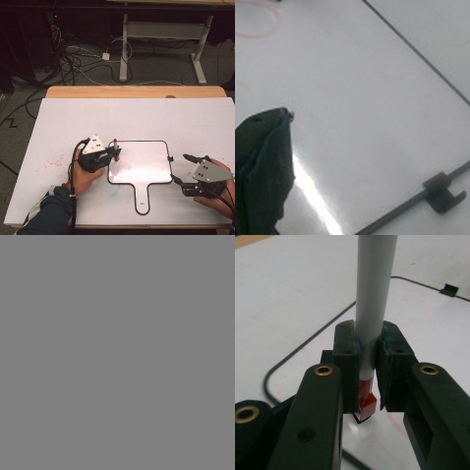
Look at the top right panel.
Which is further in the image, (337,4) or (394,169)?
(337,4)

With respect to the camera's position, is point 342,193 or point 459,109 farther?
point 459,109

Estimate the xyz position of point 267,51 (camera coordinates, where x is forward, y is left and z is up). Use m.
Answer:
(0.224, 0.050, 0.039)

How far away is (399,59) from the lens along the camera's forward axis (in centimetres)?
25.7

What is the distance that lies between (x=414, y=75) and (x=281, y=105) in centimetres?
9.8

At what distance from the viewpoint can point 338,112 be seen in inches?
8.14

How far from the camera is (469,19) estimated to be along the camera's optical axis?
0.340 meters

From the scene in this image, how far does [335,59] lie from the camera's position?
0.775ft

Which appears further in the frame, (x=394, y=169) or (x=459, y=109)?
(x=459, y=109)

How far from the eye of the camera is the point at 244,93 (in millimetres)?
196

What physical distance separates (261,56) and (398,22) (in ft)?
0.415

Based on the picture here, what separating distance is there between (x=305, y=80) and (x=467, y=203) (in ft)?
0.376

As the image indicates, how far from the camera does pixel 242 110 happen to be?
0.620 feet

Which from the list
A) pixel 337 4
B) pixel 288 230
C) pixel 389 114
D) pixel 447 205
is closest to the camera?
pixel 288 230

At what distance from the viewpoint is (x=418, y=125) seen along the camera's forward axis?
0.218m

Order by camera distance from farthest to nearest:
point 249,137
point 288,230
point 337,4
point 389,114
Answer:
point 337,4 > point 389,114 > point 288,230 > point 249,137

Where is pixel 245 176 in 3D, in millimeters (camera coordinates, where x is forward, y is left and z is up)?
(72, 20, -11)

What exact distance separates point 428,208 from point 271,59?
0.122 meters

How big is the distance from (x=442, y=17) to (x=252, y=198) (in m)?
0.290

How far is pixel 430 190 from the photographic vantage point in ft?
0.616

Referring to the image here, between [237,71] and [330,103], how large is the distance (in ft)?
0.174

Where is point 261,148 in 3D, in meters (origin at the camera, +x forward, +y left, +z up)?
(0.080, 0.019, -0.007)

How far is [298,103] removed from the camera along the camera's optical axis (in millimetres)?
203
